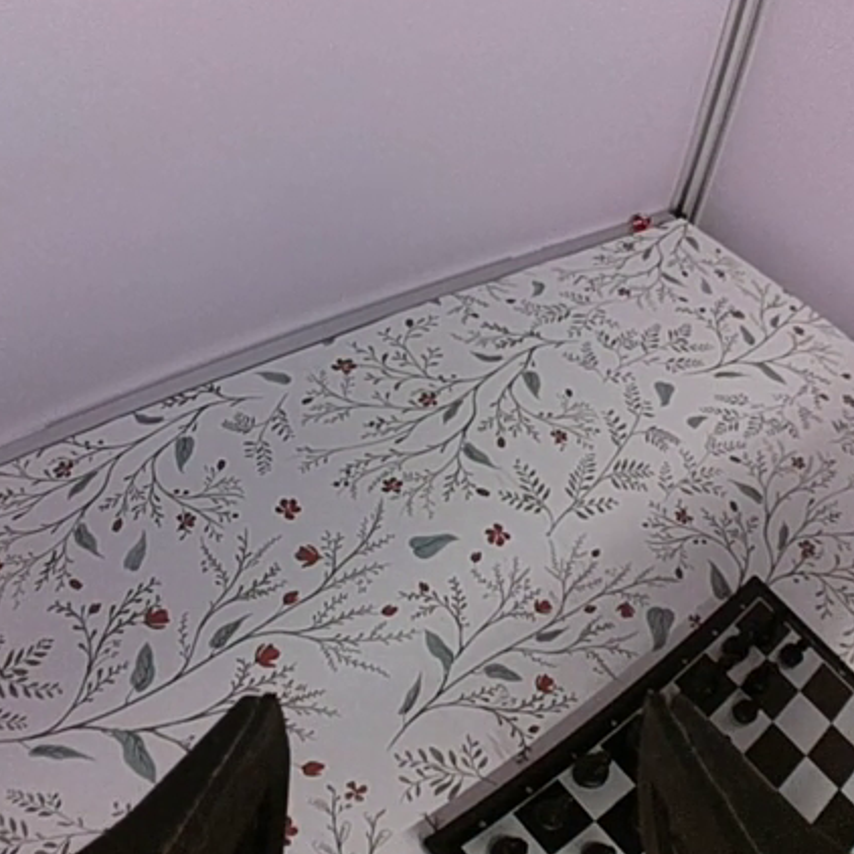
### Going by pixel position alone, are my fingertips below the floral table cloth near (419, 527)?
Yes.

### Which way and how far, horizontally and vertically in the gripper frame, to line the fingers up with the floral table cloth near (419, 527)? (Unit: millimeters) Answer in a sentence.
The gripper should go 29 millimetres left and 196 millimetres down.

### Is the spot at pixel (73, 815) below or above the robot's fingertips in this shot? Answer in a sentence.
The spot at pixel (73, 815) appears below the robot's fingertips in the shot.

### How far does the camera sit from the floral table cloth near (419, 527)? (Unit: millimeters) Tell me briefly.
Approximately 454 millimetres.

